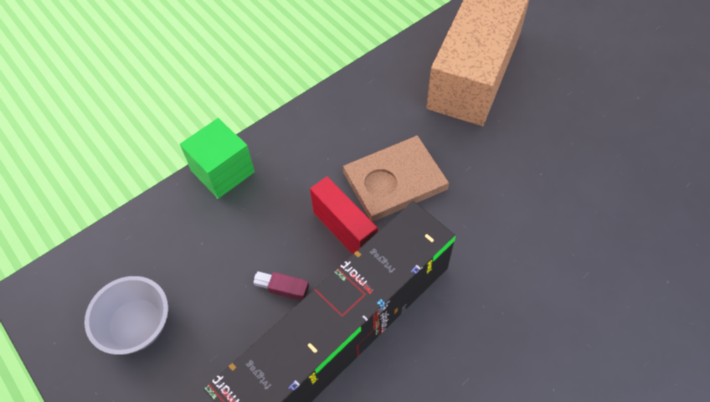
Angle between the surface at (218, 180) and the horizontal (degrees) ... 90°
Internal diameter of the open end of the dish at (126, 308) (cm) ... 7 centimetres
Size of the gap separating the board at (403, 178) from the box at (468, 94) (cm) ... 5 centimetres
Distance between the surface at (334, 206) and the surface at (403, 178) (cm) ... 9 centimetres
